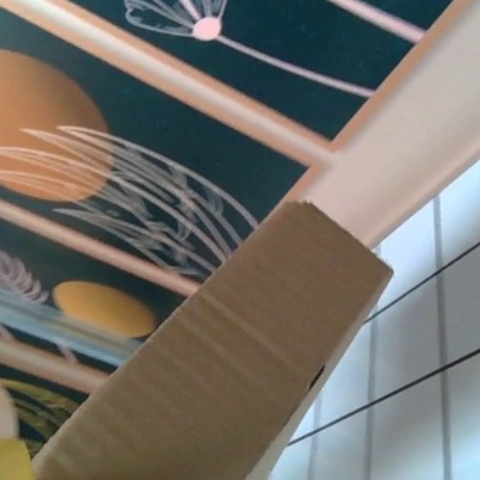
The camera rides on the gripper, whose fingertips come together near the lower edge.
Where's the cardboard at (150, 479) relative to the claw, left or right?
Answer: left
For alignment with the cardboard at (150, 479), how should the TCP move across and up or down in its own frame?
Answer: left by 3.8 cm / down by 6.2 cm
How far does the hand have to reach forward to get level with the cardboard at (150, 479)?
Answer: 5.3 cm
